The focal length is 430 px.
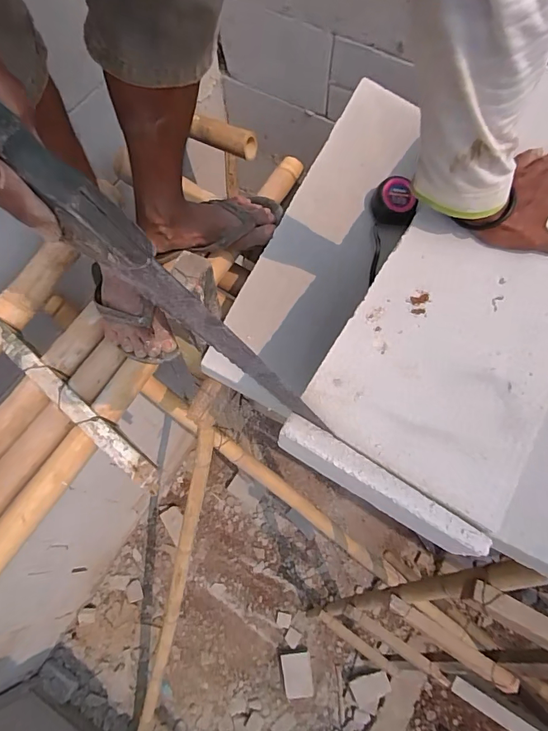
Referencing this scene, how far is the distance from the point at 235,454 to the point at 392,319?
1004 millimetres

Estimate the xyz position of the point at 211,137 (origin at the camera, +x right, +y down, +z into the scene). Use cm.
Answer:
(-14.7, -53.6, 101.3)

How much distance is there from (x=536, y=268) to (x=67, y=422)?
0.683m

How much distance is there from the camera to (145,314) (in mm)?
673

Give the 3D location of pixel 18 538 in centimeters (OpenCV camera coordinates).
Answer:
(-37.1, 25.1, 62.7)

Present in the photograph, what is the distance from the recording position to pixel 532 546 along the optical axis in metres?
0.571

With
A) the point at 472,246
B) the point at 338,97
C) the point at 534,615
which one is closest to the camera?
the point at 472,246

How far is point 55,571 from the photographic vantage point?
6.522ft

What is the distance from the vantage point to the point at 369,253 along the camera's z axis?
28.07 inches

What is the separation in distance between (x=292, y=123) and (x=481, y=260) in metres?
1.020

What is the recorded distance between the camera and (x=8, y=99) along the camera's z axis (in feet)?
0.707

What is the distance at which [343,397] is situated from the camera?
0.396 meters

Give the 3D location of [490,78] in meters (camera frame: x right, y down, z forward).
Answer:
(0.143, -0.190, 0.286)

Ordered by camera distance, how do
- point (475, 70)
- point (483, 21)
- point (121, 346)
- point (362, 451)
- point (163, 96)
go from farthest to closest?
point (121, 346) → point (163, 96) → point (362, 451) → point (475, 70) → point (483, 21)

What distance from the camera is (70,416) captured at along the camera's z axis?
669 mm

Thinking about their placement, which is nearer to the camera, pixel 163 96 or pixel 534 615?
pixel 163 96

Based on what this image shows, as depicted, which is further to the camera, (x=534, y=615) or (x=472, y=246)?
(x=534, y=615)

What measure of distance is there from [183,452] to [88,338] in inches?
85.18

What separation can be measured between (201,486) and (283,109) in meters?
1.168

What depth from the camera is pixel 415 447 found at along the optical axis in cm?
38.3

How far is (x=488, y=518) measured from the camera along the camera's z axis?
36.2 centimetres

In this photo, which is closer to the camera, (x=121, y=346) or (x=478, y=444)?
(x=478, y=444)

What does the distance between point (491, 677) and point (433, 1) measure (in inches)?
63.03
